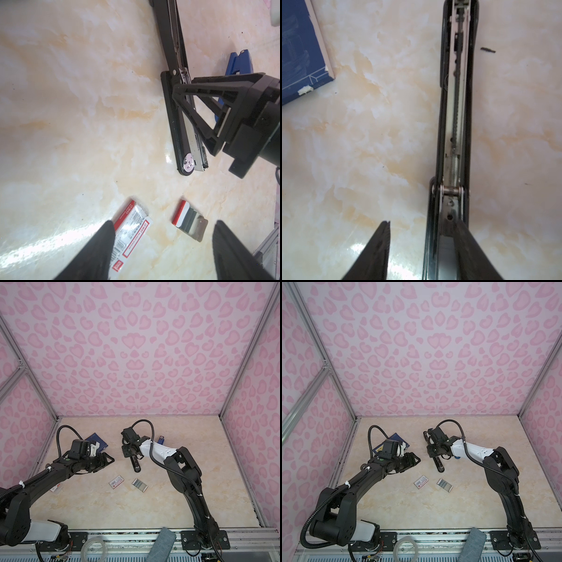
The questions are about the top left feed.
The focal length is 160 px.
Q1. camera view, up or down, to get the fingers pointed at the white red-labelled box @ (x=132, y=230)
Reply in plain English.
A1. For the fingers to point right at the white red-labelled box @ (x=132, y=230), the wrist-cam view says move down.

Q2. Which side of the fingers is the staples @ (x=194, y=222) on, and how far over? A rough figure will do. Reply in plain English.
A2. The left/right gap between the gripper fingers and the staples @ (x=194, y=222) measures 6 cm to the right.

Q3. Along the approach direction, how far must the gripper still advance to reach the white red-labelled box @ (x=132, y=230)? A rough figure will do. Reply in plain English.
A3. Projected onto the approach axis, the distance from the fingertips to the white red-labelled box @ (x=132, y=230) comes to 6 cm.

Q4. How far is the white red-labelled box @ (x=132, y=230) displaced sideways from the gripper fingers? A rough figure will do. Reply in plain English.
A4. For the fingers to line up with the white red-labelled box @ (x=132, y=230), the hand should shift 4 cm to the left.

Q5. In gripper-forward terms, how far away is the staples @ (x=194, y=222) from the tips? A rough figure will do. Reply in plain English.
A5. Moving straight along its axis, the tool tip reaches the level of the staples @ (x=194, y=222) after 12 cm.

